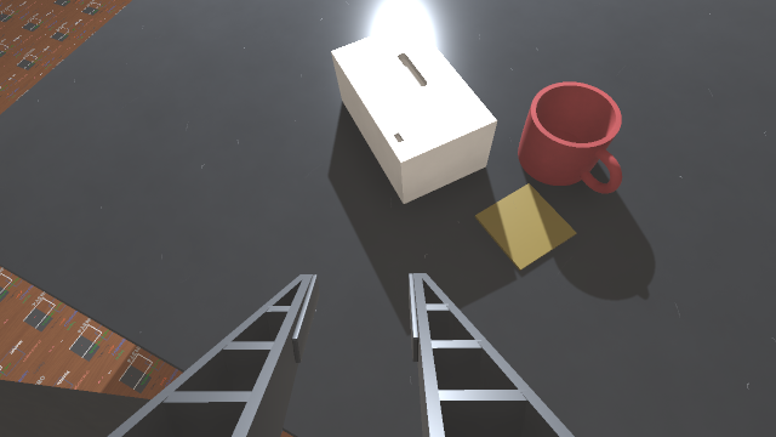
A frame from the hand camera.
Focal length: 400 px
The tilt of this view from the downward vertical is 29 deg.
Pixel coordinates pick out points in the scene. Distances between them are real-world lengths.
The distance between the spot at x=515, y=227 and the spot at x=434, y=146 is 11.8 cm.
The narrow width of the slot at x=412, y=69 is 1.0 cm.
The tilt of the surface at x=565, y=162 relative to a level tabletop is 89 deg.
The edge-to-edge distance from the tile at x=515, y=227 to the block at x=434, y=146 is 4.4 cm.
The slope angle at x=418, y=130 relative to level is 0 deg.
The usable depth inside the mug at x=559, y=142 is 6.3 cm.
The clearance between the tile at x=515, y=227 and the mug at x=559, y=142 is 1.1 cm.
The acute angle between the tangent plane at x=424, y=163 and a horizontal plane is 90 deg.
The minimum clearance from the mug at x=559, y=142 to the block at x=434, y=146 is 3.6 cm.
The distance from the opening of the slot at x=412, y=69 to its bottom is 0.7 cm.
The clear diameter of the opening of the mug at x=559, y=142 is 7.3 cm.
